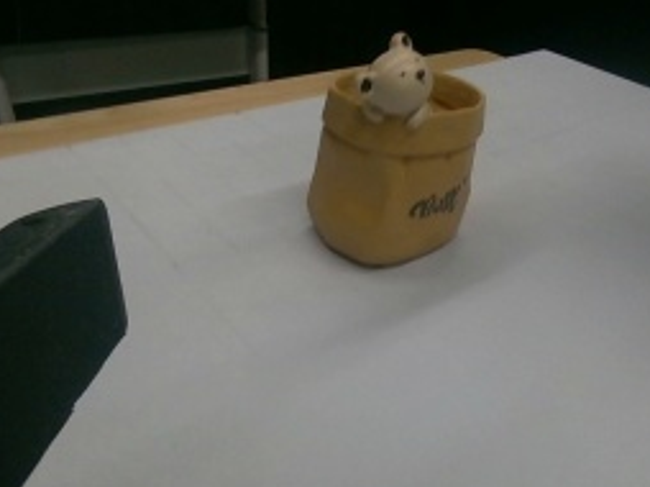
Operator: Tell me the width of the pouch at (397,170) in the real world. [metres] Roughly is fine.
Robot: 0.08 metres
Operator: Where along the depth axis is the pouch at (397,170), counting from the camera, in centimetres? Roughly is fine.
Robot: 25 centimetres
